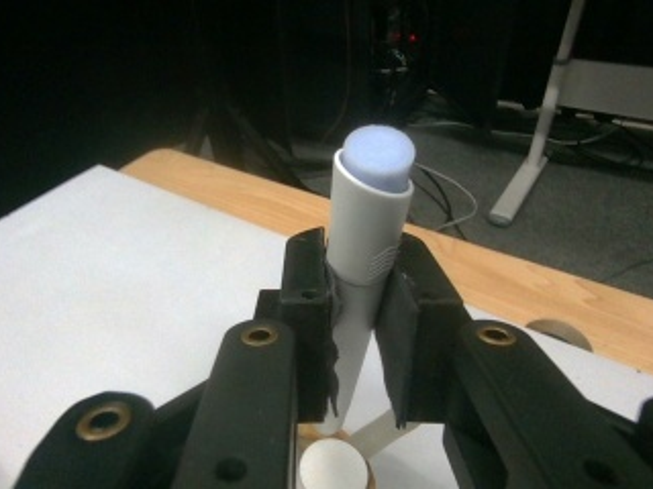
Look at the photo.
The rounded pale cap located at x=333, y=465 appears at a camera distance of 162 mm.
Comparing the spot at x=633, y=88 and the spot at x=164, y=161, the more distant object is the spot at x=633, y=88.
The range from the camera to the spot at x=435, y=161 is 1692 mm.
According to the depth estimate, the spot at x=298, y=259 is 92 mm from the camera.
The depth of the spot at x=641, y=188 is 1508 mm.
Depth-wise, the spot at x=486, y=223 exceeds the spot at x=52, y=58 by 408 mm.
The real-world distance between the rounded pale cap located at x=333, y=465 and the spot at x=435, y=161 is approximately 1632 mm.
